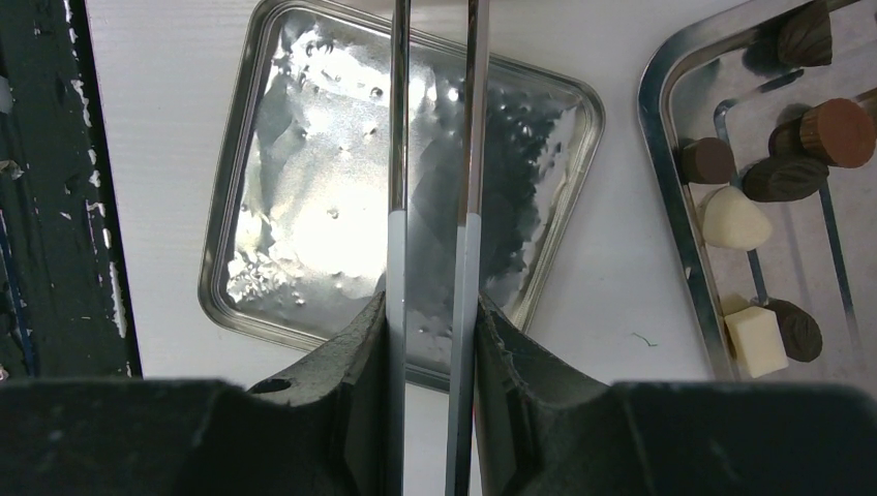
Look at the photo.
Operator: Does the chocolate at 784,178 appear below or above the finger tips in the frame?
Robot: The chocolate at 784,178 appears above the finger tips in the frame.
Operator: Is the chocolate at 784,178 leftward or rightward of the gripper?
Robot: Right for the chocolate at 784,178.
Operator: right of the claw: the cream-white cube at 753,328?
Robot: yes
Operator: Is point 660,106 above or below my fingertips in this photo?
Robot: Point 660,106 appears above the fingertips in the photo.
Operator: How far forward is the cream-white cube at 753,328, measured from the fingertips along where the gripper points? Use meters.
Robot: 0.039 metres or so.
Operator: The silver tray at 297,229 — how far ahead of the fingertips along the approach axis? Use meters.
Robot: 0.085 metres or so.
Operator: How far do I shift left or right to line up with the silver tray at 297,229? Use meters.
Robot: Best guess: 0.076 metres left.
